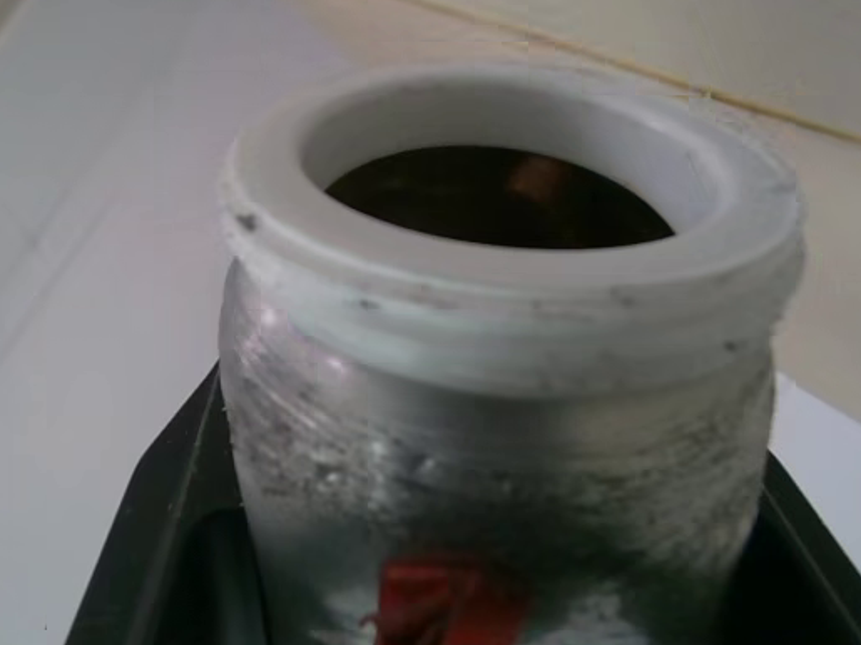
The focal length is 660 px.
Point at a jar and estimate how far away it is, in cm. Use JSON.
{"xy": [355, 358], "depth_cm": 5.8}
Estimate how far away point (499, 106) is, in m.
0.063
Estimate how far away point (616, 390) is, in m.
0.061
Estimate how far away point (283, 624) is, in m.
0.061
